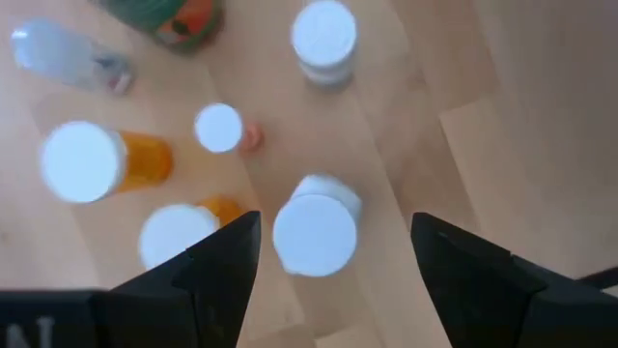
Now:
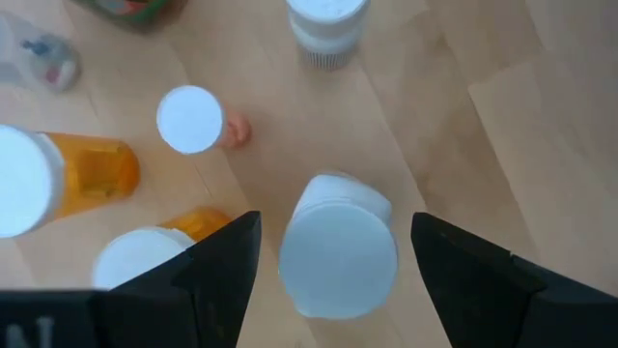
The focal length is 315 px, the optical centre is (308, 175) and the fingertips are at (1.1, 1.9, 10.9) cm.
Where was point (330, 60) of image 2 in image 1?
[329, 88]
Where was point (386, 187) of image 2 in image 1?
[366, 187]
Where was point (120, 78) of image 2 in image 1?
[164, 89]
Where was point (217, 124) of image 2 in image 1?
[238, 133]
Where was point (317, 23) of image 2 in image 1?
[315, 65]
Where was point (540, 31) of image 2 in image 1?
[500, 74]
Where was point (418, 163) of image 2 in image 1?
[394, 170]
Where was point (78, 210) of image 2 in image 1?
[128, 189]
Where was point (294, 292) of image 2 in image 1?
[284, 254]
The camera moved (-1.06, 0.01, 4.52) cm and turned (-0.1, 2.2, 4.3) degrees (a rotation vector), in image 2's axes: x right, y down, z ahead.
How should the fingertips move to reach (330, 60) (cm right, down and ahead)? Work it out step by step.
In image 1: (329, 88)
Lens distortion: small
Without the rotation = (329, 88) rotated by (0.1, -2.2, -4.3) degrees = (310, 87)
Shift in y = 87 - 60 = 27 px
Pixels from centre = 87 - 175 = -88 px
Depth = (focal length × move down - pixels from centre × move ahead) / shift = (315 × 0.01 - (-88) × 4.52) / 27 = (3.15 - (-397.76)) / 27 = 400.91 / 27 = 14.8 cm
Right of the camera = (x - centre x) × depth / focal length = (330 - 308) × 14.8 / 315 = 1.0 cm
Down from the camera = (y - centre y) × depth / focal length = (60 - 175) × 14.8 / 315 = -5.4 cm
Offset = (right, down, depth) - fingertips = (1.0, -5.4, 14.8) - (1.1, 1.9, 10.9) = (-0.1, -7.3, 3.9) cm
Is that point where the fingertips would close? no
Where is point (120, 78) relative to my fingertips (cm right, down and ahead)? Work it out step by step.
In image 1: (164, 89)
Lens distortion: small
Without the rotation = (164, 89) rotated by (0.1, -2.2, -4.3) degrees = (143, 98)
Shift in x = 143 - 120 = 23 px
Pixels from centre = 143 - 308 = -165 px
Depth = (focal length × move right - pixels from centre × move ahead) / shift = (315 × (-1.06) - (-165) × 4.52) / 23 = (-333.9 - (-745.8)) / 23 = 411.9 / 23 = 17.9 cm
Right of the camera = (x - centre x) × depth / focal length = (120 - 308) × 17.9 / 315 = -10.7 cm
Down from the camera = (y - centre y) × depth / focal length = (78 - 175) × 17.9 / 315 = -5.5 cm
Offset = (right, down, depth) - fingertips = (-10.7, -5.5, 17.9) - (1.1, 1.9, 10.9) = (-11.8, -7.4, 7.0) cm
Is that point where the fingertips would close? no
